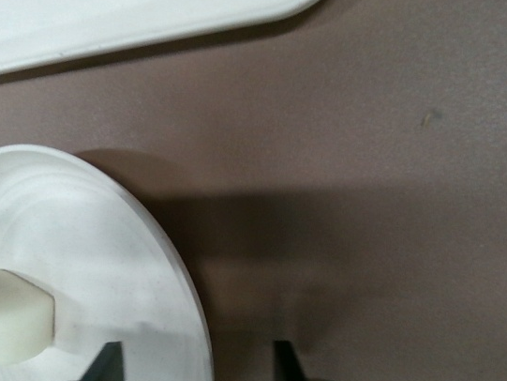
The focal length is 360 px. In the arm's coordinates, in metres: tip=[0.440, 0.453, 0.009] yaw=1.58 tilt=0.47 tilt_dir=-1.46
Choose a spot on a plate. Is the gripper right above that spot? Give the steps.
Plate: at (33, 212)
Where the gripper would land: (199, 354)
Offset right in the picture ≈ -0.102 m
Offset up in the picture ≈ 0.061 m
Picture right, in the arm's axes = (cos(yaw), sin(yaw)) = (cos(1.58), sin(1.58)) = (-0.009, 1.000)
Picture up, in the arm's axes = (-sin(yaw), cos(yaw)) = (-1.000, -0.009)
Move = offset right × picture right + offset up × picture up = -0.102 × (-0.009, 1.000) + 0.061 × (-1.000, -0.009) = (-0.060, -0.103) m
Target = tip + move = (0.440, 0.453) + (-0.060, -0.103) = (0.380, 0.350) m
Length of the move = √((-0.060)² + (-0.103)²) = 0.119 m
Lined up (within 0.02 m)? 0.119 ≥ 0.02, so no
